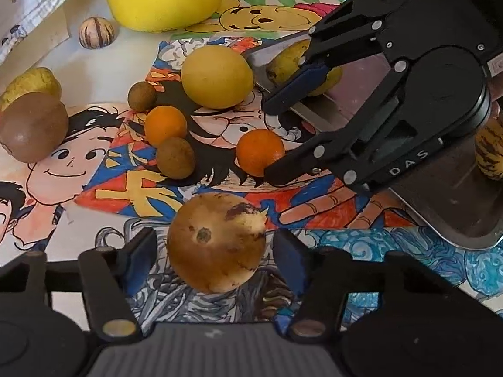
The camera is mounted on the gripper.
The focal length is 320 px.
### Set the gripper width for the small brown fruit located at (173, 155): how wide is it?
about 2.6 centimeters

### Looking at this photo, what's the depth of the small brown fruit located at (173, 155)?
about 21.6 centimeters

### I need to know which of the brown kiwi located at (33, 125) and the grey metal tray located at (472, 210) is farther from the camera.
the brown kiwi

